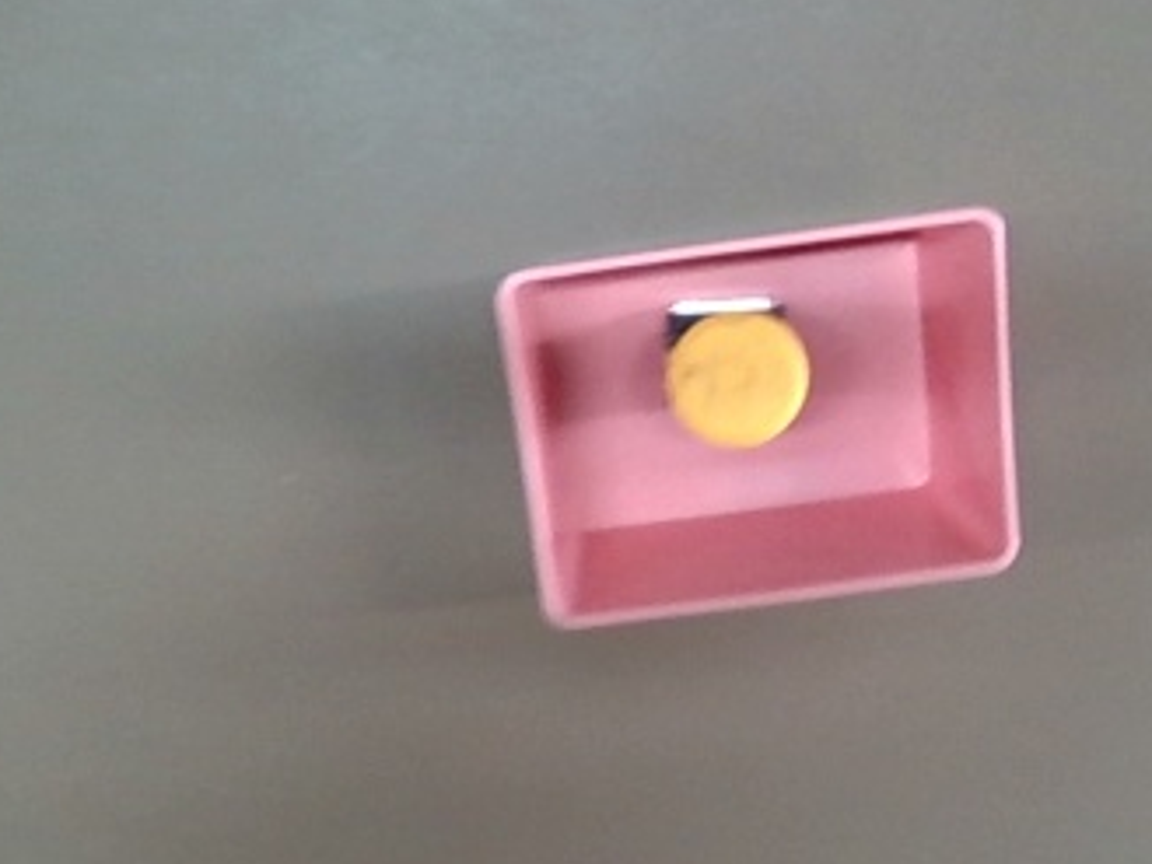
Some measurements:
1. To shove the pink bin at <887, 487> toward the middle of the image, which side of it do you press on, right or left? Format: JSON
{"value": "right"}
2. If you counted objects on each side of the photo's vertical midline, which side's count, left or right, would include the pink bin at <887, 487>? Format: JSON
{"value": "right"}
